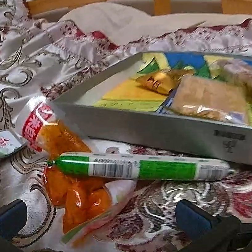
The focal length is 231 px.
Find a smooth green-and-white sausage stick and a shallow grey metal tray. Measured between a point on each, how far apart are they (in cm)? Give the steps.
Smooth green-and-white sausage stick: at (142, 170), depth ≈ 16.2 cm
Shallow grey metal tray: at (190, 131), depth ≈ 16.9 cm
Offset across the image ≈ 4.9 cm
Depth offset = 16.9 - 16.2 = 0.7 cm
Distance = sqrt(offset across the image^2 + depth offset^2) = sqrt(4.9^2 + 0.7^2) = 4.9 cm
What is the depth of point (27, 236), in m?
0.15
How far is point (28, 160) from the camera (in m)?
0.22
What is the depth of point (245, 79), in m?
0.23
